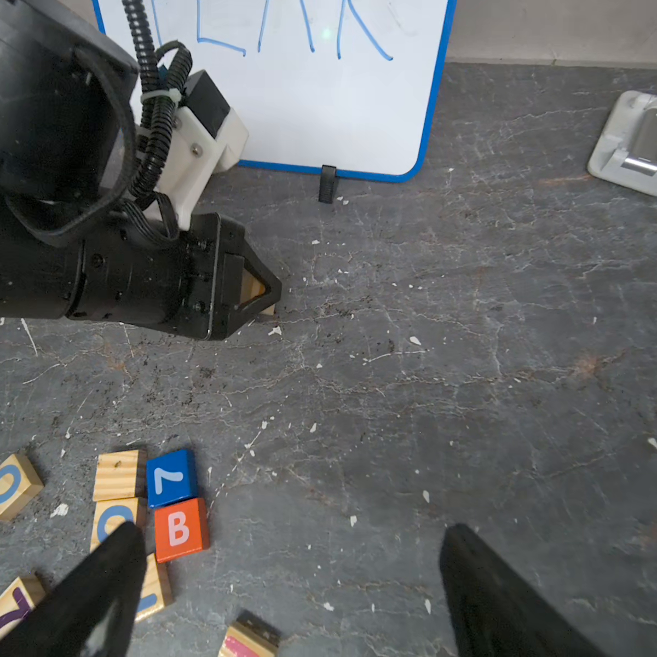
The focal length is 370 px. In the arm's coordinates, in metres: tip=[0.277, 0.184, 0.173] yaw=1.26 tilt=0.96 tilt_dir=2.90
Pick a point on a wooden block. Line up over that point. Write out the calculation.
Wooden block: at (23, 594)
Where the gripper would land: (325, 540)
Error right in the picture ≈ -0.190 m
Error up in the picture ≈ -0.030 m
Picture right, in the arm's axes = (cos(yaw), sin(yaw)) = (cos(1.26), sin(1.26)) = (0.306, 0.952)
Picture up, in the arm's axes = (-sin(yaw), cos(yaw)) = (-0.952, 0.306)
Move = error right · picture right + error up · picture up = -0.190 · (0.306, 0.952) + (-0.030) · (-0.952, 0.306) = (-0.030, -0.190) m
New position = tip + move = (0.277, 0.184) + (-0.030, -0.190) = (0.247, -0.006) m
Distance to move = √((-0.030)² + (-0.190)²) = 0.192 m
Lined up to begin with (within 0.02 m)? 0.192 ≥ 0.02, so no
